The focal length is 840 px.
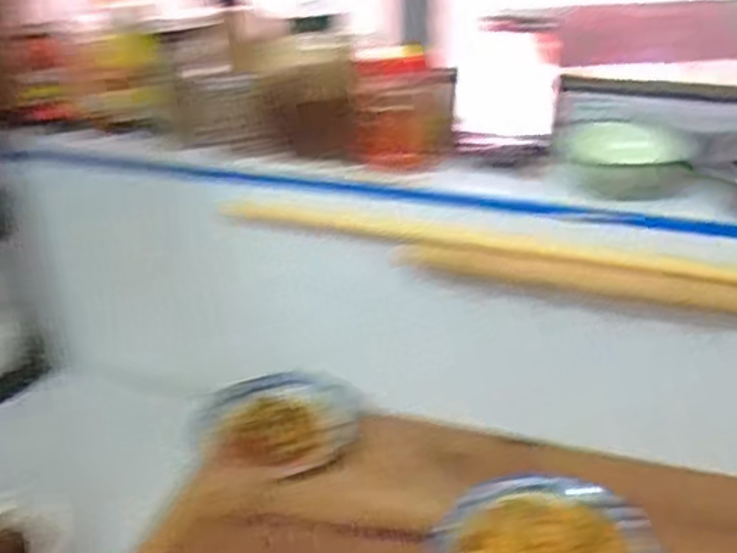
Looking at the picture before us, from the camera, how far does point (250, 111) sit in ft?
3.350

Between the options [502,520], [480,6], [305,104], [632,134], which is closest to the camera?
[502,520]

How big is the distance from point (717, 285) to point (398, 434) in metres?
0.405

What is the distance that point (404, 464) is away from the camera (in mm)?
1001

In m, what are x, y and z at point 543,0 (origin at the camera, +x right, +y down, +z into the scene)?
(0.255, -0.401, 1.219)

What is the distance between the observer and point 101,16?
3.434 feet

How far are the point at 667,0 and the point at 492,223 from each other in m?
0.438

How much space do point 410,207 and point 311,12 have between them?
245 mm

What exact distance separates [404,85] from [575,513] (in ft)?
1.599

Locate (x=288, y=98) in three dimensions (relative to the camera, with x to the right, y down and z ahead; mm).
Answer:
(-95, -210, 996)

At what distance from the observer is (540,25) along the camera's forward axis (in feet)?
2.941

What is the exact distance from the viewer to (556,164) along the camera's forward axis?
93.3 centimetres

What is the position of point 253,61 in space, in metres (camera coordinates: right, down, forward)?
(-0.133, -0.250, 0.982)

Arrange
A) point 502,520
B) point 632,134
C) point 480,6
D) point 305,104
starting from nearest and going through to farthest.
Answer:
point 502,520 < point 632,134 < point 305,104 < point 480,6

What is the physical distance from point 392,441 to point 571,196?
1.172 ft

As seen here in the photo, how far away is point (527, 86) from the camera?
931 millimetres

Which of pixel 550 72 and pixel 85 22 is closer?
pixel 550 72

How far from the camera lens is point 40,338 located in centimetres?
113.8

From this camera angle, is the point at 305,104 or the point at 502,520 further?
the point at 305,104

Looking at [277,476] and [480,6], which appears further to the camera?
[480,6]

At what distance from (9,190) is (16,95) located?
0.396 ft

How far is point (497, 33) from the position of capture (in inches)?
36.64

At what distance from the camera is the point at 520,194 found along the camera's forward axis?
95.3 centimetres
